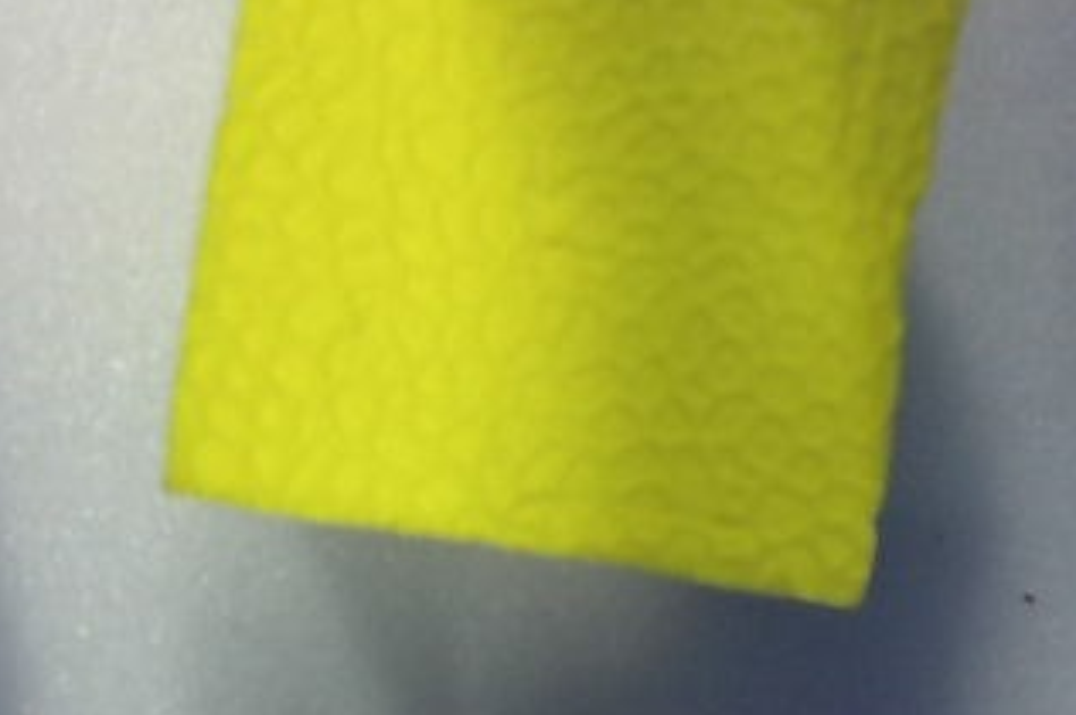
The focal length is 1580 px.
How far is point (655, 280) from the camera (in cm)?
13.1
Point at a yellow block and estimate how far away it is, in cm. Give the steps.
Pixel: (583, 100)
Opposite edges: (222, 123), (903, 242)
Apparent size = √((903 - 222)² + (242 - 123)²) = 691 px
Physical size ≈ 5.6 cm
Depth = focal length · physical size / apparent size = 1580 · 5.6 / 691 = 12.8 cm
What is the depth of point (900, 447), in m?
0.195
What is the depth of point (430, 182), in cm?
12.9
